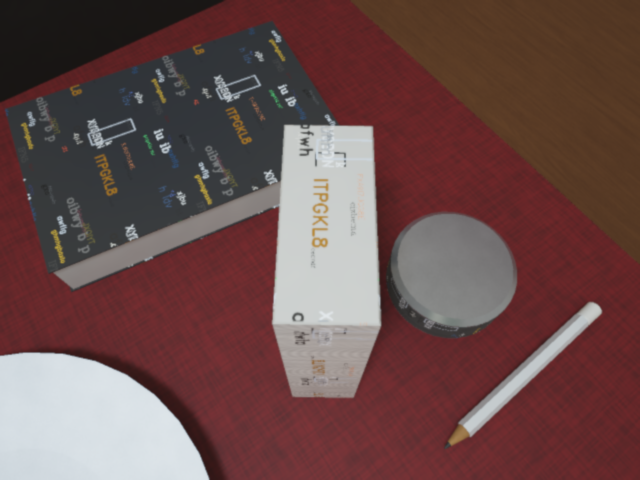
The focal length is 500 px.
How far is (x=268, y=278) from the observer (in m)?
0.365

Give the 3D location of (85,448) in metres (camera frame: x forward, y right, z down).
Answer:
(0.306, -0.145, 0.129)

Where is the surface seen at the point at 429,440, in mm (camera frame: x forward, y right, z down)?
(315, 70, 127)

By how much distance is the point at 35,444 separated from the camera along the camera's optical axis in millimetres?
309

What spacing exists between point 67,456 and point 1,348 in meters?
0.093

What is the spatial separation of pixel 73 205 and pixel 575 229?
37.4 cm

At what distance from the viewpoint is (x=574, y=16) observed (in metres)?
1.422

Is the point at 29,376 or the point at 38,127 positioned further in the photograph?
the point at 38,127

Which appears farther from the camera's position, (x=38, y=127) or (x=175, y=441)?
(x=38, y=127)

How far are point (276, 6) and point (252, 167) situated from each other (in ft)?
0.730

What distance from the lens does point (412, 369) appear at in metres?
0.335

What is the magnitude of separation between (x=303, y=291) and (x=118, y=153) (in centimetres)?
24.9

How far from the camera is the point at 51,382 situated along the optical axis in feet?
1.028

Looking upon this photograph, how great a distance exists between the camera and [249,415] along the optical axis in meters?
0.321

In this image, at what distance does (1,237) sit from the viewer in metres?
0.379

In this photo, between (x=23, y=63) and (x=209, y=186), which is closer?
(x=209, y=186)

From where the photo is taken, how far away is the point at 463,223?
0.346 metres

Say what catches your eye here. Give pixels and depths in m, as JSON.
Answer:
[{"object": "pencil", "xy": [524, 373], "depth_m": 0.324}, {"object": "can", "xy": [450, 274], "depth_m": 0.328}]
